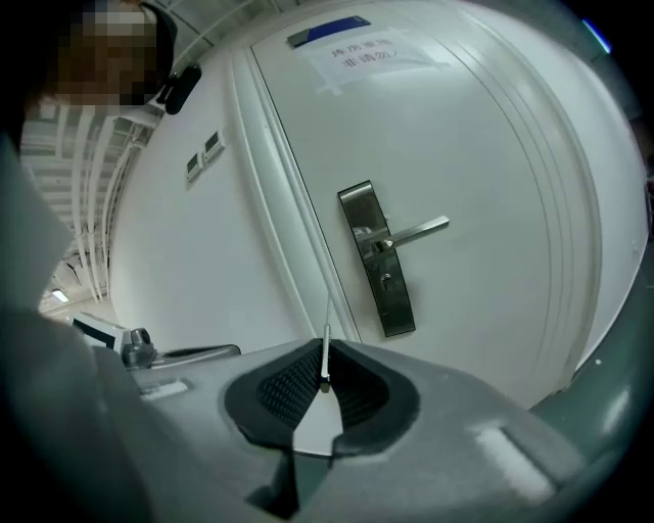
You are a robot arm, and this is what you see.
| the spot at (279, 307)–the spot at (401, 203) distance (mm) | 361 |
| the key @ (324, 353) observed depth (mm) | 96 |
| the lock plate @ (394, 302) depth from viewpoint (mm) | 296 |
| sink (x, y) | not in view |
